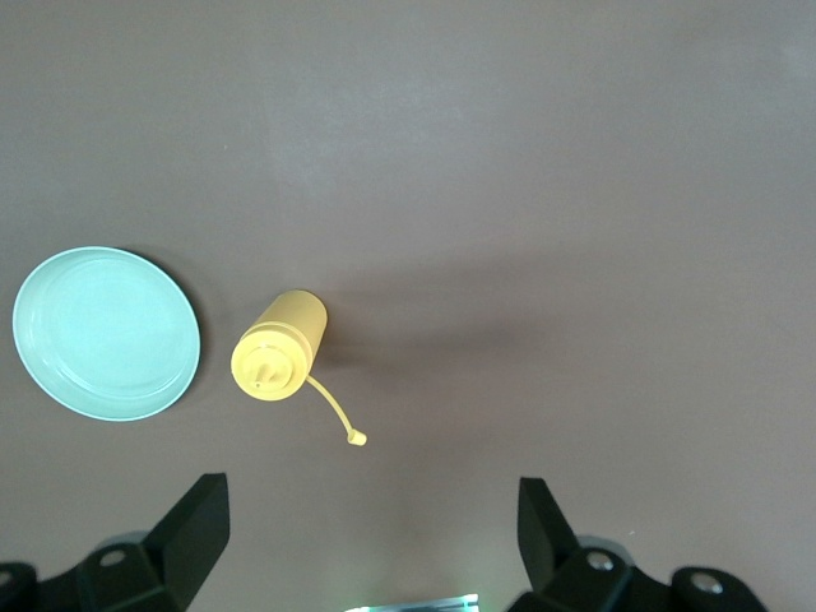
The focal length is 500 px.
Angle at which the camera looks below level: 76 deg
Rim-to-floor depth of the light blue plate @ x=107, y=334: 18 mm
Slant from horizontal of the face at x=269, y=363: 11 deg
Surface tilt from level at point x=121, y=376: 2 deg
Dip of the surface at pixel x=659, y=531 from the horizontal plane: 0 deg
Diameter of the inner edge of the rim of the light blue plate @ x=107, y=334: 183 mm
